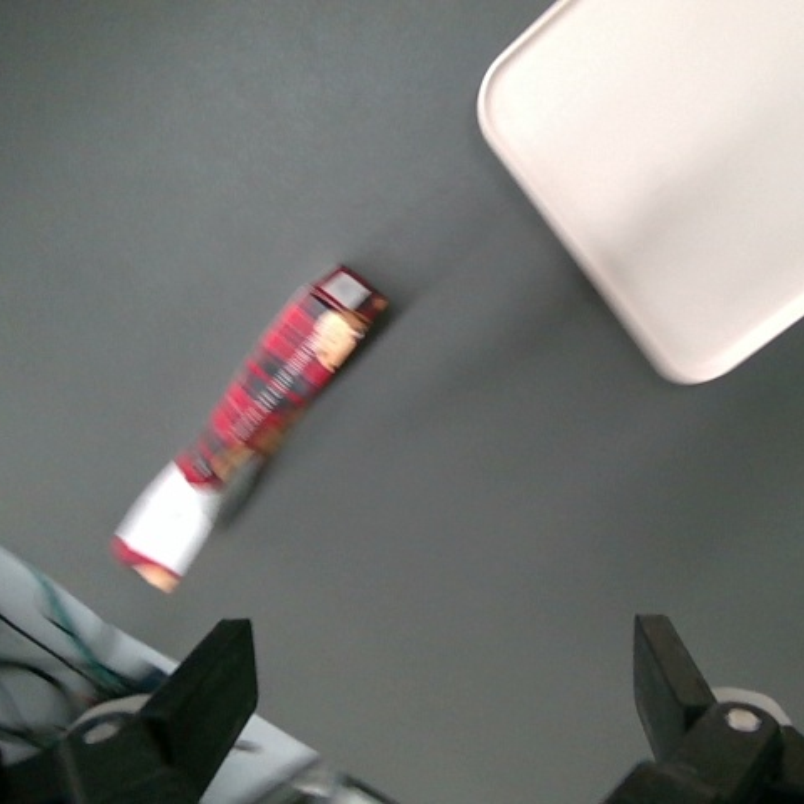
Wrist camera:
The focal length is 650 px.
* **fingertips to the tray near (751, 159):** 19.1 cm to the right / 17.3 cm up / 30.1 cm forward.
